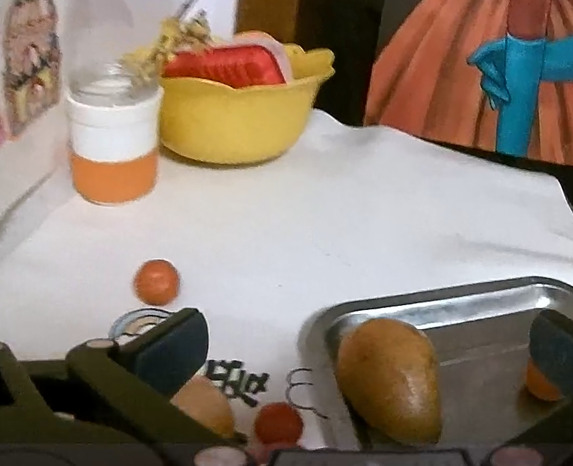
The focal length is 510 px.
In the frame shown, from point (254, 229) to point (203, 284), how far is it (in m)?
0.082

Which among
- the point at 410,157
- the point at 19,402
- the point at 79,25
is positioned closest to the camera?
the point at 19,402

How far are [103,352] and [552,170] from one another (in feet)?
3.075

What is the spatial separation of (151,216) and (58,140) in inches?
4.20

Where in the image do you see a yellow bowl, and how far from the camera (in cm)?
[239, 114], 44.0 cm

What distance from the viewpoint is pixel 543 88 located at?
0.772 meters

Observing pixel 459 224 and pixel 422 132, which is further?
pixel 422 132

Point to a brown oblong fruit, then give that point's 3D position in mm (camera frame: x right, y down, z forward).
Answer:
[392,380], at (49, 72, 232)

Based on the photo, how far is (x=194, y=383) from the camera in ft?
0.748

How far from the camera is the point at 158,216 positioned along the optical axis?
0.419 metres

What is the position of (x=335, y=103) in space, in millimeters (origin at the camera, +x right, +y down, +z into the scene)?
(82, -226, 859)

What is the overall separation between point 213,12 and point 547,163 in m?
0.655

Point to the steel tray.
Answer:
[473, 305]

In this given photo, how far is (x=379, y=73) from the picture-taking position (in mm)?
815

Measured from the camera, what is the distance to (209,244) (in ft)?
1.285

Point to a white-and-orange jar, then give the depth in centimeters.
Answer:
(114,148), 39.3 centimeters

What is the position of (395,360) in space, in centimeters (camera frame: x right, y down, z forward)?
(5.2, 6.3, 23.6)

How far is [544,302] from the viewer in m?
0.332

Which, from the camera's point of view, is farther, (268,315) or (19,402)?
(268,315)

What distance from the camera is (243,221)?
42.6 centimetres

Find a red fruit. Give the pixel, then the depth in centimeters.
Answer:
(280, 422), 23.4 centimeters

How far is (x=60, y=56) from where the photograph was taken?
36.8 centimetres

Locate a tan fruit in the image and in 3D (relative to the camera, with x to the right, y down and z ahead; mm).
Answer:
(205, 404), at (-39, 79, 222)
